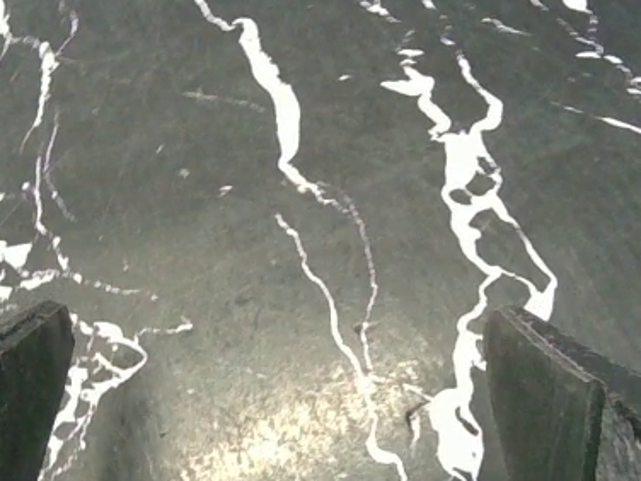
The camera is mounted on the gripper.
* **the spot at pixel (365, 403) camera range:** 177 millimetres
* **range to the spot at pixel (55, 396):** 140 millimetres
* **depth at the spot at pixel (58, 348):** 142 millimetres
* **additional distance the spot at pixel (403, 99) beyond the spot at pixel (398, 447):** 34 millimetres
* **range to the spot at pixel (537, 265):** 190 millimetres
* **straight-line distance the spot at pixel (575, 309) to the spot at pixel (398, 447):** 57 millimetres
